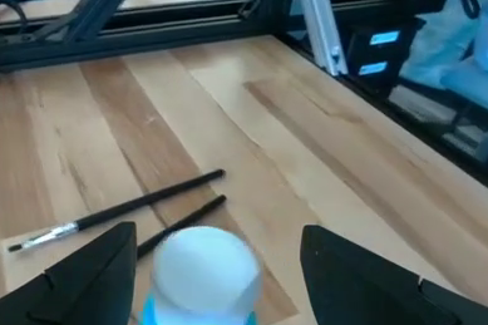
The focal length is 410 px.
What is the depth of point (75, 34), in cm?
37.9
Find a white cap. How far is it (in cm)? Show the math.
Location: (206, 274)
Opposite edges: (153, 291), (259, 291)
Size in the image = 259 − 153 = 106 px
True size ≈ 2.7 cm
Depth = focal length × true size ÷ size in the image = 410 × 2.7 ÷ 106 = 10.4 cm
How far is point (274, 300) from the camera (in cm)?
20.8
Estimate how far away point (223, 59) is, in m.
0.41
